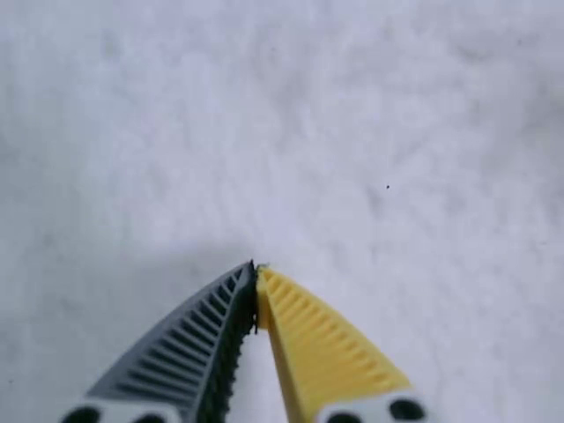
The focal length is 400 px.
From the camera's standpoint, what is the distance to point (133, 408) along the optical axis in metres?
0.07

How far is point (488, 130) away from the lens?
0.14m

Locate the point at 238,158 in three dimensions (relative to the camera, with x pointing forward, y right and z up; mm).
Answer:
(147, -16, 20)

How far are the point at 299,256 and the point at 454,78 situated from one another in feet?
0.28

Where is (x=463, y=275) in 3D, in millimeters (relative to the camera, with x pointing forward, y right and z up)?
(139, 63, -22)

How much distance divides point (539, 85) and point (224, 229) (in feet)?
0.42

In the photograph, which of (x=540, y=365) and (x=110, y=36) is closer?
(x=540, y=365)

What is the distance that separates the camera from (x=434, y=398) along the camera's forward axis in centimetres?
13.4

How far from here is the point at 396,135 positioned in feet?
0.48

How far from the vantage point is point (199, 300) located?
0.348 feet

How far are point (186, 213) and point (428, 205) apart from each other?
0.09m

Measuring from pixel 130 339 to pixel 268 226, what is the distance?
2.48 inches

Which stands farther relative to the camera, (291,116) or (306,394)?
(291,116)

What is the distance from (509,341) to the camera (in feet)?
0.44

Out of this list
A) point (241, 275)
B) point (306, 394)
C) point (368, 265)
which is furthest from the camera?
point (368, 265)

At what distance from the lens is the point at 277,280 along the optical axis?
0.390 ft

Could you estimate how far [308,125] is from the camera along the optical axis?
148mm

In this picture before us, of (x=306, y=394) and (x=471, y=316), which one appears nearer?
(x=306, y=394)

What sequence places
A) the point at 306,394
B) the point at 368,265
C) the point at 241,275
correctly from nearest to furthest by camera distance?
the point at 306,394, the point at 241,275, the point at 368,265

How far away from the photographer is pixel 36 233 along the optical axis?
0.15 m

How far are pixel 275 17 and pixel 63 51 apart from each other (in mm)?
84

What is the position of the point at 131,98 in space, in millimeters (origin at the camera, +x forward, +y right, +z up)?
(152, -57, 43)

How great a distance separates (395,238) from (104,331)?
4.26 inches
